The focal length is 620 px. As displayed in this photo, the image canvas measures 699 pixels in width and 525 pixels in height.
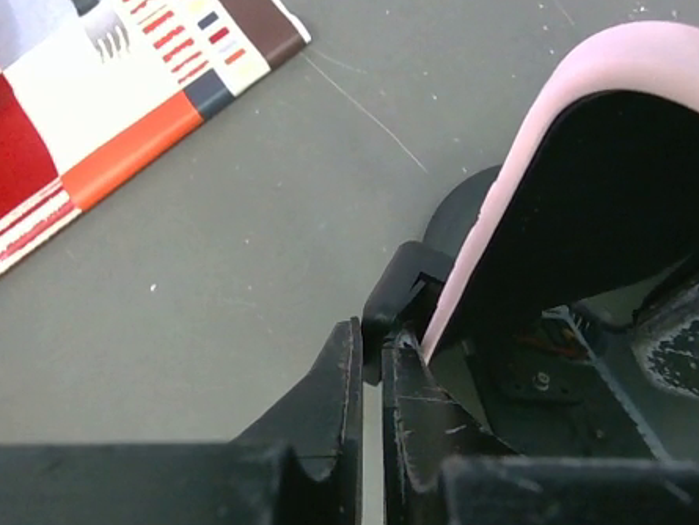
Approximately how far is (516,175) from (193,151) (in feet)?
1.06

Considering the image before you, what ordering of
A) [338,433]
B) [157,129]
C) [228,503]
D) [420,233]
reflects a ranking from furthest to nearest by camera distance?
1. [157,129]
2. [420,233]
3. [338,433]
4. [228,503]

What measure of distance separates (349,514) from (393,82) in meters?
0.33

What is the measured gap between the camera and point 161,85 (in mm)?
384

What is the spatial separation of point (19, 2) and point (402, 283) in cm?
40.5

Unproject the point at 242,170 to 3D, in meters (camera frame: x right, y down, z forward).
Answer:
(-0.064, -0.055, 0.371)

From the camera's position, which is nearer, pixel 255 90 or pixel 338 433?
pixel 338 433

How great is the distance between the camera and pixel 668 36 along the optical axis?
6.3 cm

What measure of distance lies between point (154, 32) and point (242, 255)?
159mm

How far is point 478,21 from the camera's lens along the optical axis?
1.189 feet

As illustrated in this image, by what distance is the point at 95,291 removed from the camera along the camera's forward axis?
374mm

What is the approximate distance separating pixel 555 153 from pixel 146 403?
330mm

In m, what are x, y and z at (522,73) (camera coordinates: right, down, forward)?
(0.101, -0.110, 0.353)

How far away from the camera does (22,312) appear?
380 millimetres

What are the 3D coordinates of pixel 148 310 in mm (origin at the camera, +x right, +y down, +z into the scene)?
(-119, 28, 367)

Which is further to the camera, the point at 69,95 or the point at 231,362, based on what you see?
the point at 69,95

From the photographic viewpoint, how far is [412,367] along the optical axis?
0.11m

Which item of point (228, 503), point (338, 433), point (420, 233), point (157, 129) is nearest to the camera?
point (228, 503)

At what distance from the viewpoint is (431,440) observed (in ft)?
0.26

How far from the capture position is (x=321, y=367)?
0.11 meters

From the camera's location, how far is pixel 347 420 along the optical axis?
8.9cm

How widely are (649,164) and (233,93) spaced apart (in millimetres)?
328
